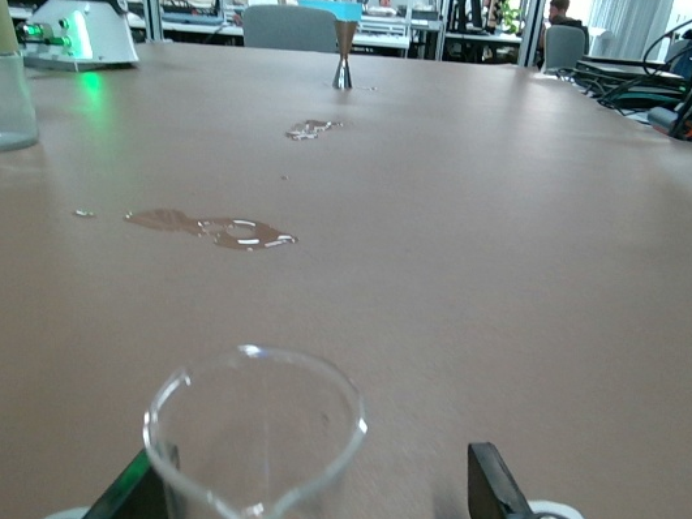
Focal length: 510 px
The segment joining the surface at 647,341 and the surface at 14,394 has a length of 295 mm.
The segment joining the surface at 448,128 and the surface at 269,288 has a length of 490 mm.
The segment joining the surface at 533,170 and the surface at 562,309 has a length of 289 mm.
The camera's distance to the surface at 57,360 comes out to 221 mm.
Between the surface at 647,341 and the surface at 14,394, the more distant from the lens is the surface at 647,341.
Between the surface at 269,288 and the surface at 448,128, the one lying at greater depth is the surface at 448,128.
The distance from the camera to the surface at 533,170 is 532 mm.
